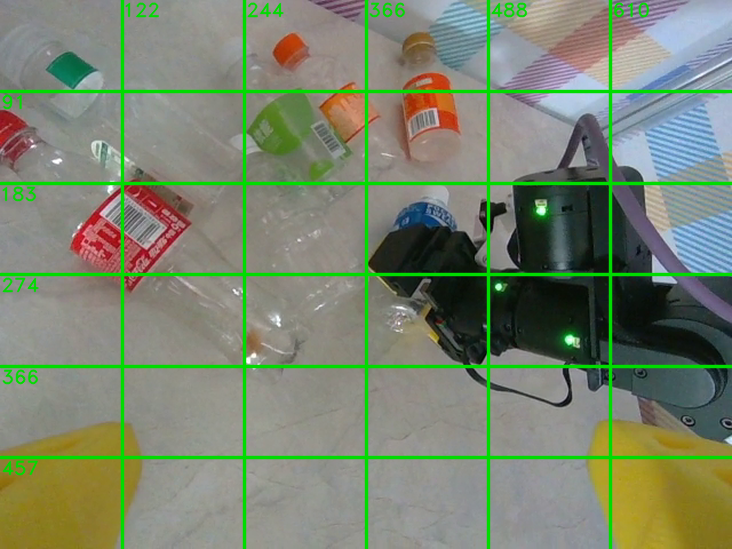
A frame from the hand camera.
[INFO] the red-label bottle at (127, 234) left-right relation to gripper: left
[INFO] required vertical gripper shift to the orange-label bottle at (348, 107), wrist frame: up by 3.1 cm
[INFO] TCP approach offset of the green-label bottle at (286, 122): 31.8 cm
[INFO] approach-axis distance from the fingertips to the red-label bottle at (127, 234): 18.8 cm
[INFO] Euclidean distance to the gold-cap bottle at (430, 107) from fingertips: 44.9 cm
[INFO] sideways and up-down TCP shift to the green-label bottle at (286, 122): left by 6.0 cm, up by 2.4 cm
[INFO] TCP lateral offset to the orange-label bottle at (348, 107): left by 1.0 cm
